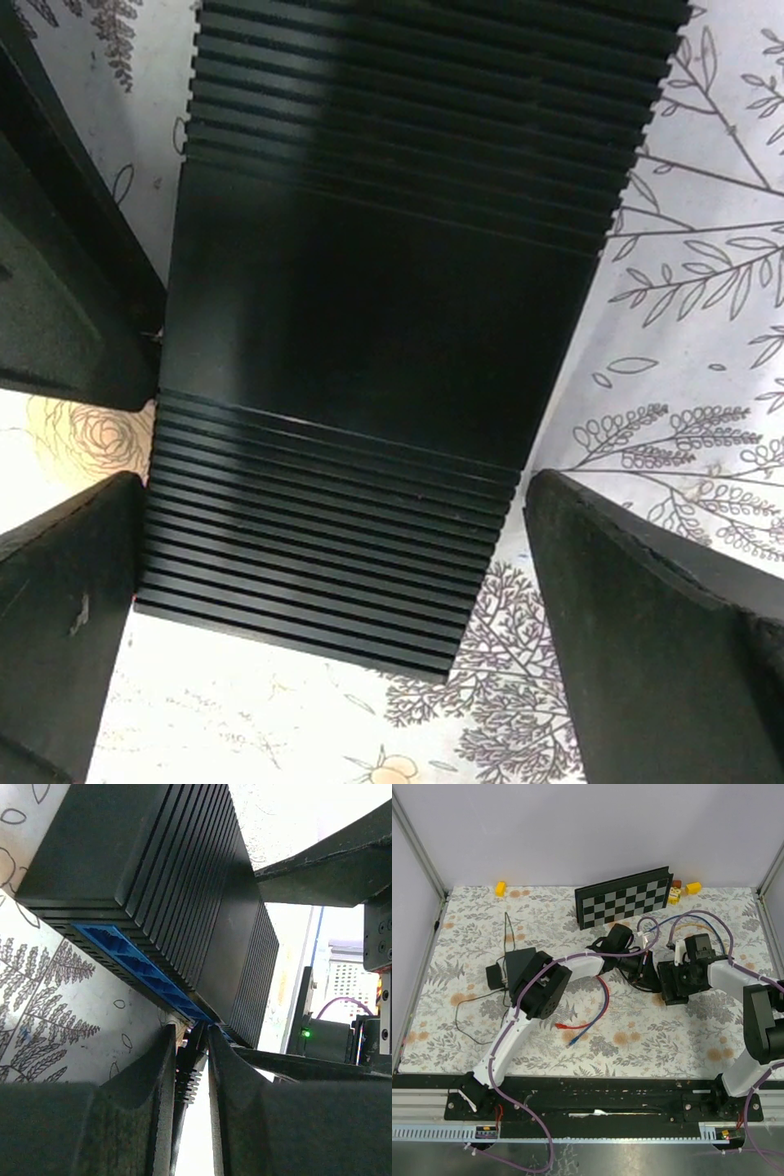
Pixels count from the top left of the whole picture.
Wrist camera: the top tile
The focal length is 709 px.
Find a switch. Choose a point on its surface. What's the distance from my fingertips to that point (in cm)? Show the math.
Where the fingertips would meet: pixel (336, 486), depth ≈ 14.9 cm
Switch: pixel (376, 327), depth ≈ 11.3 cm
Forward = object depth - fingertip depth = 11.3 - 14.9 = -3.6 cm
Right of the fingertips ≈ 0.7 cm
Down from the fingertips ≈ -3.0 cm
Total distance = √(forward² + right² + down²) = √((-3.6)² + 0.7² + (-3.0)²) = 4.7 cm
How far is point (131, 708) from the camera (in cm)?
19.3
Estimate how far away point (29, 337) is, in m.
0.11
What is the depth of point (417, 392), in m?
0.12
